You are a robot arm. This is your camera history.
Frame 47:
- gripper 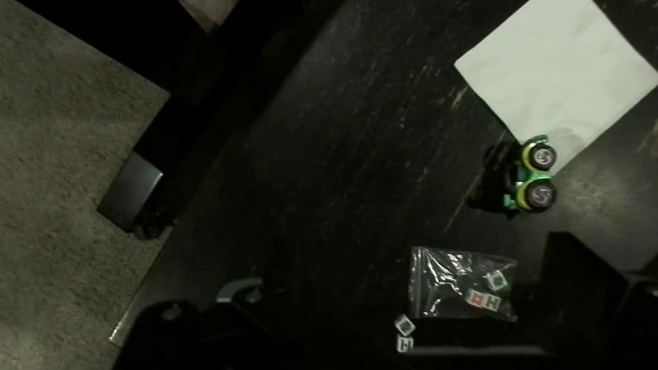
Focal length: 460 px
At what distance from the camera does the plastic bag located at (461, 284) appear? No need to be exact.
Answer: Estimated at 50 cm.
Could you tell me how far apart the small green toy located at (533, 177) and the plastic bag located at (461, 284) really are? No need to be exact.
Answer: That's roughly 14 cm.
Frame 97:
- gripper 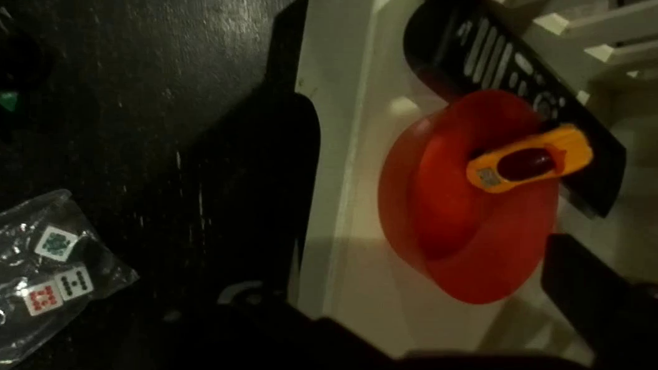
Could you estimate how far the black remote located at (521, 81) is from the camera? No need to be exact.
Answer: 28 cm or so.
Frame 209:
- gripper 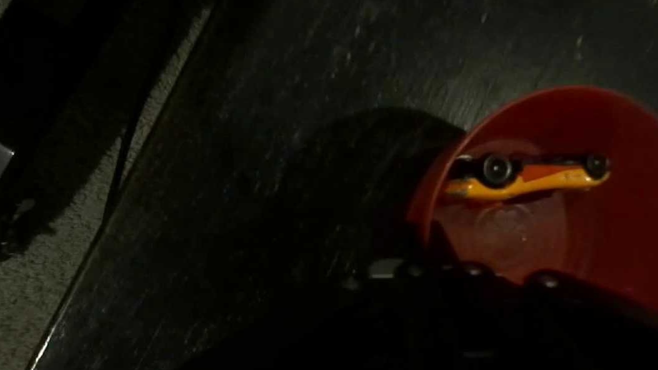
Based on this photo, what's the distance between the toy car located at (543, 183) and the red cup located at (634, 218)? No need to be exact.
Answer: It's about 4 cm.
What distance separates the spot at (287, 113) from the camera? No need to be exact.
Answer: 21 cm.
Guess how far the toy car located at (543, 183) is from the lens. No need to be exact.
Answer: 18 cm or so.
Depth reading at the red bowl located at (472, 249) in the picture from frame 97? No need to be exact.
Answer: That's 30 cm.
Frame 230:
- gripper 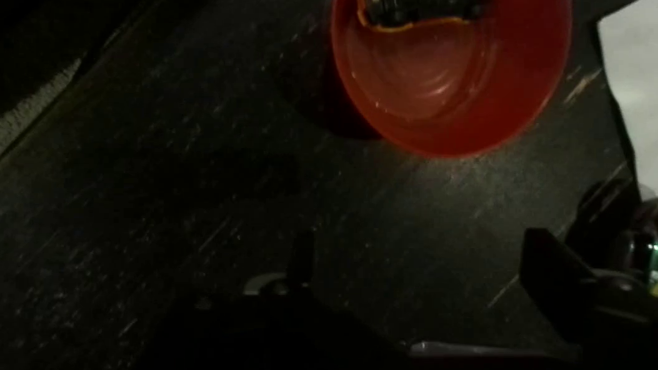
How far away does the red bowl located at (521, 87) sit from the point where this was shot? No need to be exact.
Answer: Around 24 cm.
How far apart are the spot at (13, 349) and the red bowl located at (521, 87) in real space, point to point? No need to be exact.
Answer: Roughly 30 cm.
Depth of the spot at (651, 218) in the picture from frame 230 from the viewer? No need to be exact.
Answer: Roughly 28 cm.
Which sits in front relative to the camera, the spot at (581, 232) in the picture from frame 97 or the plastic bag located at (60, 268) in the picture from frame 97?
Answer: The plastic bag located at (60, 268) in the picture from frame 97, I think.
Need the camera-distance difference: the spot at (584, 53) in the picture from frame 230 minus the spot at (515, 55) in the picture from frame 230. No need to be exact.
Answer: by 4 cm
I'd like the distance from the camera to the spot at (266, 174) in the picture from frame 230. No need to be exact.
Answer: It's roughly 25 cm from the lens.
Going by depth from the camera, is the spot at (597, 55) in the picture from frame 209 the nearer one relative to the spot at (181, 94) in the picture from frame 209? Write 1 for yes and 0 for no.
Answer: 0
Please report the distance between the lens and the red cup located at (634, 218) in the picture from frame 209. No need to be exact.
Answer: About 19 cm.
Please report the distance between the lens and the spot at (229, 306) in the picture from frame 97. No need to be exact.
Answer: I'd say 11 cm.
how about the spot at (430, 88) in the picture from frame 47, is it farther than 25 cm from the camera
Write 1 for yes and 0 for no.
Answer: 1
